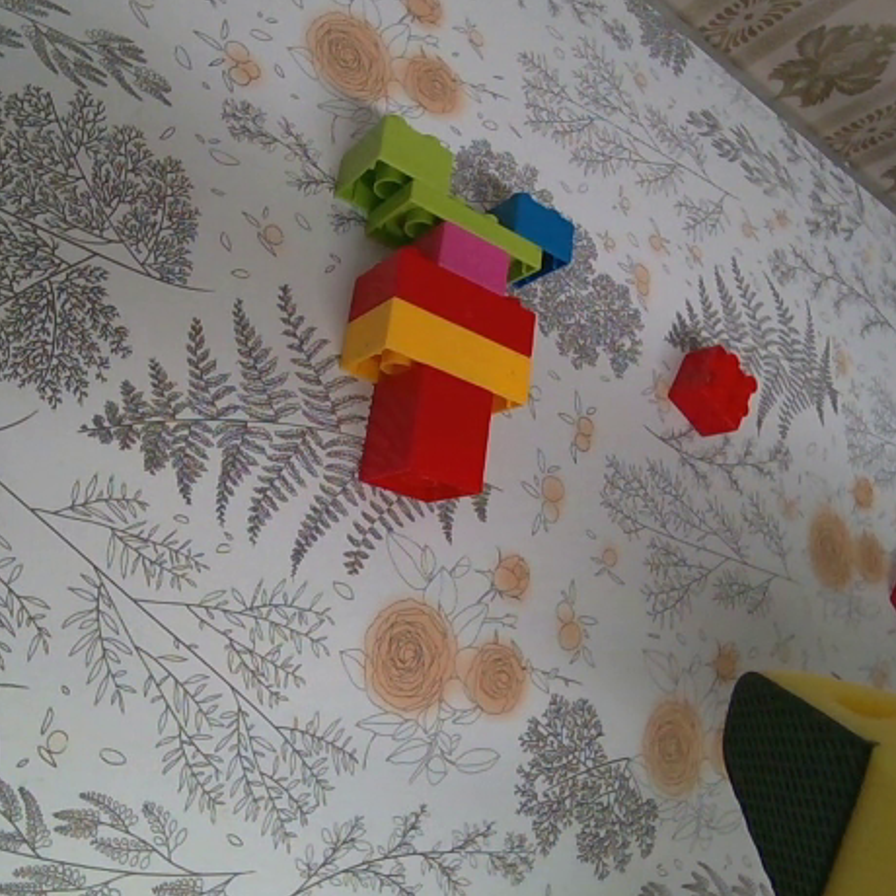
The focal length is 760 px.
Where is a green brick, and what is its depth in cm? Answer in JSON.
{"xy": [394, 158], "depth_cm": 27.2}
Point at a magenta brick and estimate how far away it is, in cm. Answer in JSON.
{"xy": [448, 246], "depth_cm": 27.5}
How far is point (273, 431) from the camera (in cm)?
26.2
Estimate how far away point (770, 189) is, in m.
0.46
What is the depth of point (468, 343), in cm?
27.1
